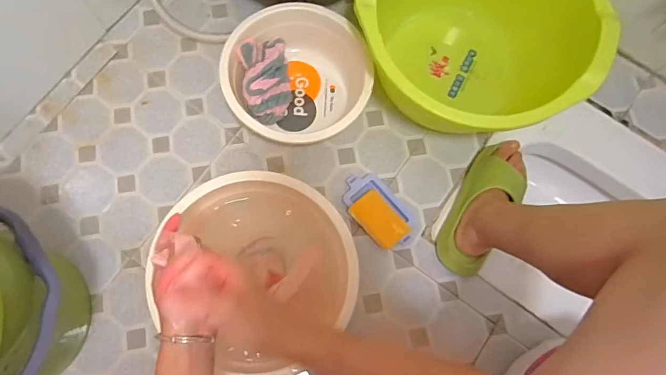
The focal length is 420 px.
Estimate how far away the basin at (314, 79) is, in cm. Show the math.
Edge pixels: (218, 73), (374, 73)
True size ~ 28.9 cm
Size in pixels = 374 - 218 = 156 px
Depth = focal length * true size / size in pixels = 420 * 28.9 / 156 = 77.8 cm
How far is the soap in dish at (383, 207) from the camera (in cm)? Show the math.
Edge pixels: (348, 179), (407, 241)
True size ~ 15.7 cm
Size in pixels = sqrt((407 - 348)**2 + (241 - 179)**2) = 86 px
Depth = focal length * true size / size in pixels = 420 * 15.7 / 86 = 76.7 cm
